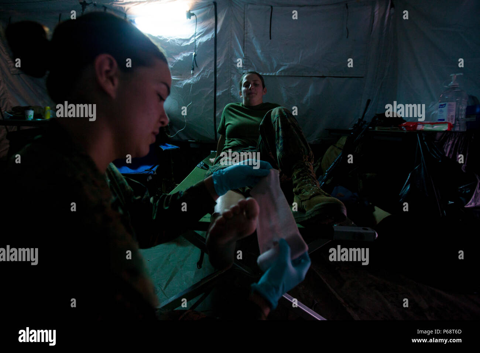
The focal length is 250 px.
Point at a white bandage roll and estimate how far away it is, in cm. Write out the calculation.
Location: (275, 222)
Edges: (270, 170), (272, 263)
Apparent span = sqrt((272 - 270)^2 + (263 - 170)^2) = 93 px
Physical span ≈ 18.7 cm
Depth = focal length * physical span / apparent span = 250 * 18.7 / 93 = 50.3 cm
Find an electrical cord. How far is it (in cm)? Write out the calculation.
Location: (192, 69)
Edges: (174, 136), (196, 15)
Apparent span = sqrt((196 - 174)^2 + (136 - 15)^2) = 123 px
Physical span ≈ 90.7 cm
Depth = focal length * physical span / apparent span = 250 * 90.7 / 123 = 184.3 cm
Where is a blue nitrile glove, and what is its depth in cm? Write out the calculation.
Location: (282, 274)
Edges: (264, 297), (305, 252)
Apparent span = sqrt((305 - 264)^2 + (297 - 252)^2) = 61 px
Physical span ≈ 10.3 cm
Depth = focal length * physical span / apparent span = 250 * 10.3 / 61 = 42.2 cm
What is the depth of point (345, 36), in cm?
173.6
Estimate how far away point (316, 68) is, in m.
1.778
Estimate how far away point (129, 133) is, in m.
0.386
